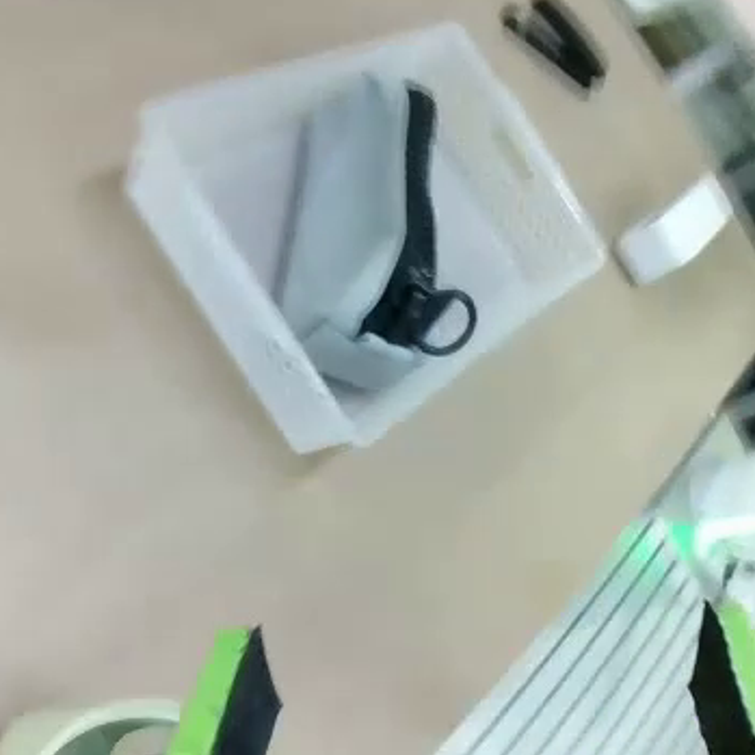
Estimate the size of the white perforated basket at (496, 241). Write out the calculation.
True span ≈ 21.4 cm
Edge pixels: (269, 67), (464, 369)
Span in pixels = √((464 − 269)² + (369 − 67)²) = 359 px
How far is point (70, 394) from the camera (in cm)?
38.5
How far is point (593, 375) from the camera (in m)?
0.651
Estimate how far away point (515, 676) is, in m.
0.699
